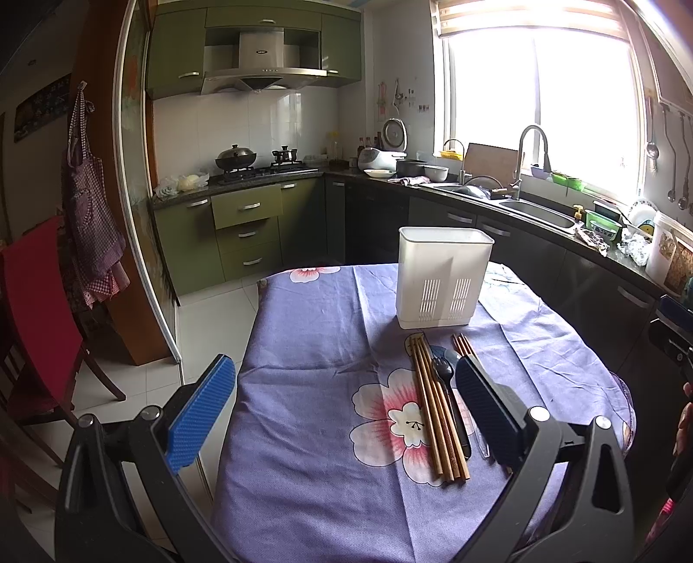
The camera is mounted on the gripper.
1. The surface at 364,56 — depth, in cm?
It's 170 cm away.
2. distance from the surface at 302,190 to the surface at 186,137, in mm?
About 1116 mm.
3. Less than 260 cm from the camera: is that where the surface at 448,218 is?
Yes.
